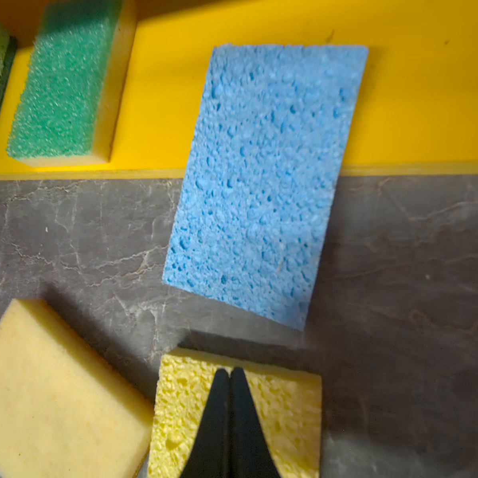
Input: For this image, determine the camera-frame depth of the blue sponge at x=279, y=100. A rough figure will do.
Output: Maybe 13 cm.
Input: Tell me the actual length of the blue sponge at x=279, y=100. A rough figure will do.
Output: About 12 cm, I think.
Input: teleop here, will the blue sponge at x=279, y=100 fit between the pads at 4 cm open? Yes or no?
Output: No.
